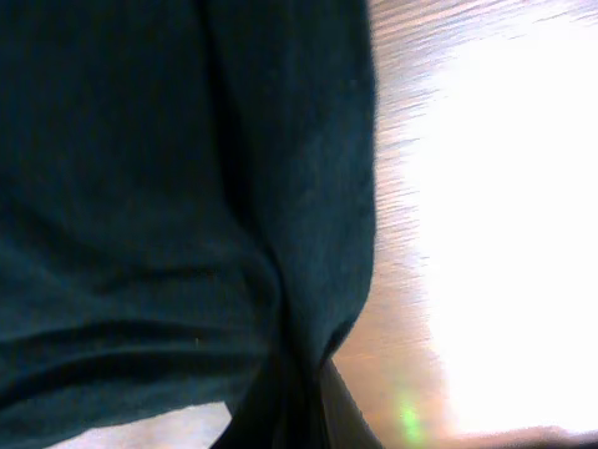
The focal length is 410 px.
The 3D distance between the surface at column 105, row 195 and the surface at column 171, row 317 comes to 53 millimeters.
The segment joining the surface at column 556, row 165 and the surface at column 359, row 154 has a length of 64 millimeters.
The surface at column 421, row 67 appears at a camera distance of 109 millimeters.
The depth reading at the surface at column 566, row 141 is 123 millimeters.
